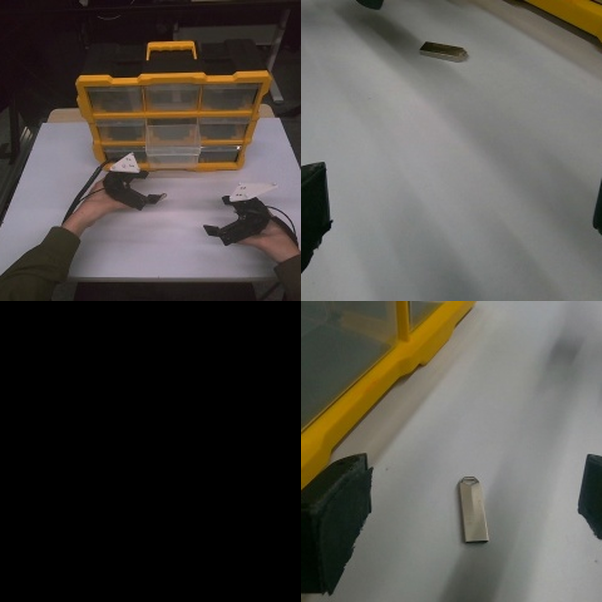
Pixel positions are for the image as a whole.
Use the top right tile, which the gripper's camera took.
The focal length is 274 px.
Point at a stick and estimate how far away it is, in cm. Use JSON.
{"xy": [442, 51], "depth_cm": 21.6}
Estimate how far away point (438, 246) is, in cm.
13.4
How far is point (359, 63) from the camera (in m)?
0.224
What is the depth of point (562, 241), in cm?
12.9
